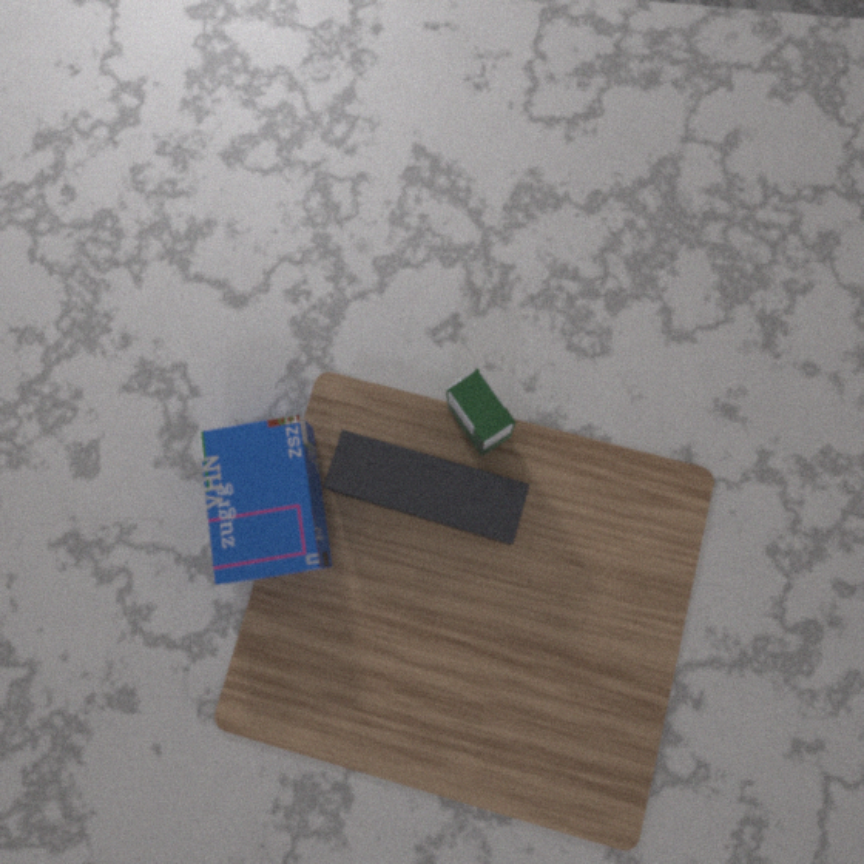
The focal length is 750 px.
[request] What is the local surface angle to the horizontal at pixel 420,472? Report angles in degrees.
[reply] 0
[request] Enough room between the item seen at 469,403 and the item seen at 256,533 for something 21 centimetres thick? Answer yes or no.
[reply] no
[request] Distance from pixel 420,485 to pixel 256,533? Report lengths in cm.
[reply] 11
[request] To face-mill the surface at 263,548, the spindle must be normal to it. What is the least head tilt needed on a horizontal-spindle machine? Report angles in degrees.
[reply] 90
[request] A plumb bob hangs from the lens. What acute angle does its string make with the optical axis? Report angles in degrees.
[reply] 10
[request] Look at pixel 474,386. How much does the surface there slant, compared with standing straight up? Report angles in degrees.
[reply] 90
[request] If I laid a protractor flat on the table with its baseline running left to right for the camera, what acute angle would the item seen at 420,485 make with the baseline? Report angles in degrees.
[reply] 17
